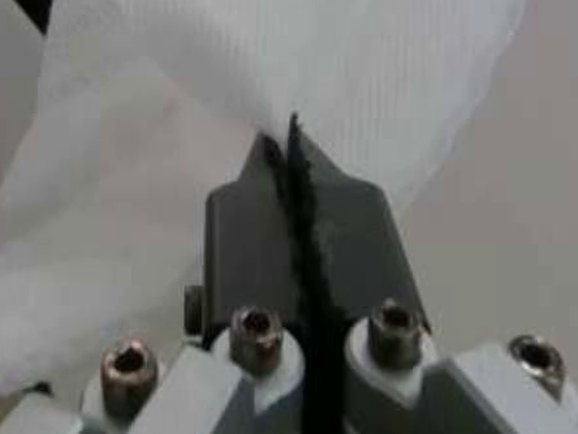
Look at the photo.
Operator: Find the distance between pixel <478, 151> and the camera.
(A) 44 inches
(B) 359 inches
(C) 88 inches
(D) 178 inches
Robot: A
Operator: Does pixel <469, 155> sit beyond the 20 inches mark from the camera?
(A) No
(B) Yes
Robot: B
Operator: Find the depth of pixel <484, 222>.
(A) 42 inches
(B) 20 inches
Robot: A
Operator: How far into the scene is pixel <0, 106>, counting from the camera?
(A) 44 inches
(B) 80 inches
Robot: A
